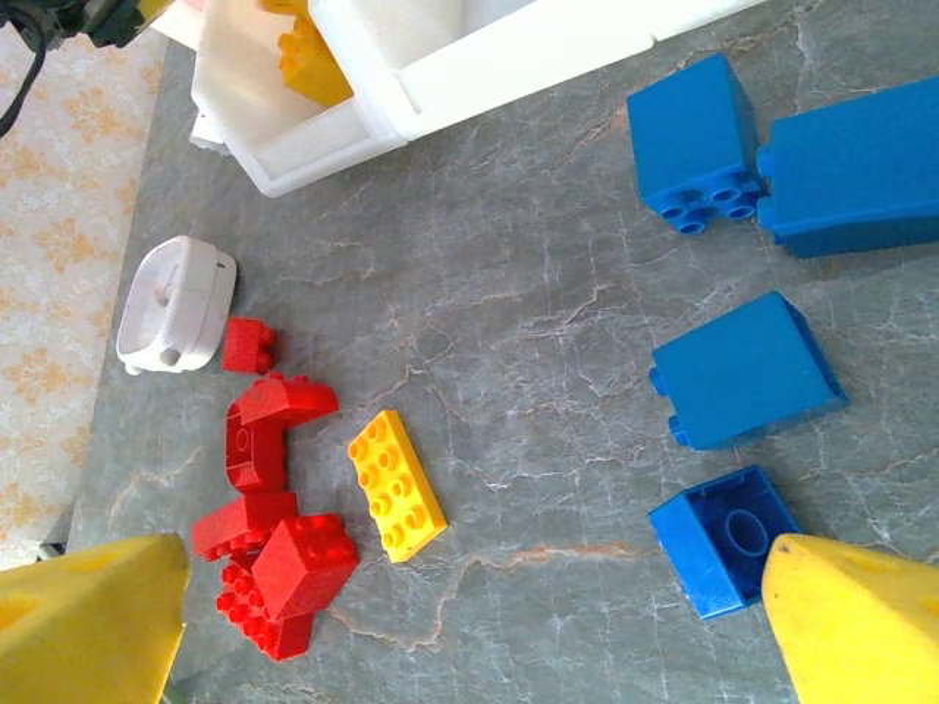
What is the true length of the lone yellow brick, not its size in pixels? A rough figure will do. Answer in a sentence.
The longest visible dimension of the lone yellow brick is 0.06m.
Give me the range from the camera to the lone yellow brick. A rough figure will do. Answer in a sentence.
The camera depth at the lone yellow brick is 0.26m.
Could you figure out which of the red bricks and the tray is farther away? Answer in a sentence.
Seen from the camera, of the red bricks and the tray the further one is the red bricks.
